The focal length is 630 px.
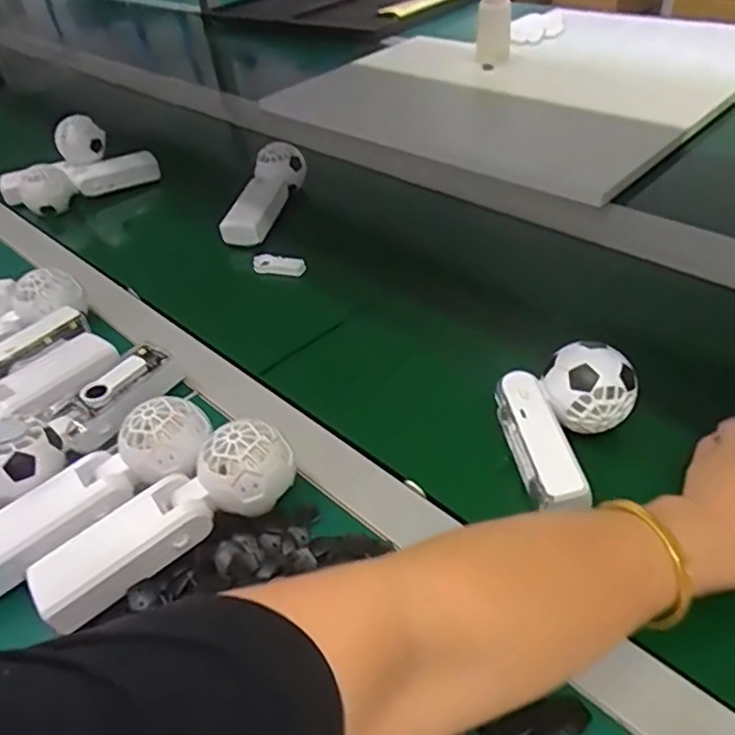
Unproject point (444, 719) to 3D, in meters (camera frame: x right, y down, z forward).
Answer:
(0.029, 0.133, 0.238)

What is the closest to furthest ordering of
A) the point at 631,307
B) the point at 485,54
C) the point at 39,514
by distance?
1. the point at 39,514
2. the point at 631,307
3. the point at 485,54

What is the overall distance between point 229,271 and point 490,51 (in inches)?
26.27

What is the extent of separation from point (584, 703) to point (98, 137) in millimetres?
845

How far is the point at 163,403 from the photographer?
43.0 centimetres

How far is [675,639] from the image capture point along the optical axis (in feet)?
1.18

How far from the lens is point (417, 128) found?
1.20 m

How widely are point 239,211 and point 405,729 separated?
2.045 ft

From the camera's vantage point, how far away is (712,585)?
308 millimetres

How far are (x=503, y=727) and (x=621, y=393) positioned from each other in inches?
8.77

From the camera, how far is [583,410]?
426mm

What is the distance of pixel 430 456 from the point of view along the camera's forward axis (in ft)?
3.29

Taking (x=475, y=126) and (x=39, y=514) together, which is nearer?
(x=39, y=514)

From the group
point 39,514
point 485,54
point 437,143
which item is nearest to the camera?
point 39,514

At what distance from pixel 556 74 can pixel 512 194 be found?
35.0cm

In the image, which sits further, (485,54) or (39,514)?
(485,54)

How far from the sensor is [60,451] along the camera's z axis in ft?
1.46

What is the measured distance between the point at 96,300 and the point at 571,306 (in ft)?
2.21

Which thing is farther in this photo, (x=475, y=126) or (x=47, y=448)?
(x=475, y=126)

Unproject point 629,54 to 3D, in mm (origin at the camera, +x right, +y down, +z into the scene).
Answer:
(462, -552, 1108)

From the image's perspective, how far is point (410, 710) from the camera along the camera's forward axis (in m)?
0.22

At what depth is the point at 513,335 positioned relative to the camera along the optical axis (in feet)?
3.33

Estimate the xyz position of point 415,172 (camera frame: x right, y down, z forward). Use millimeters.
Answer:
(68, -276, 891)
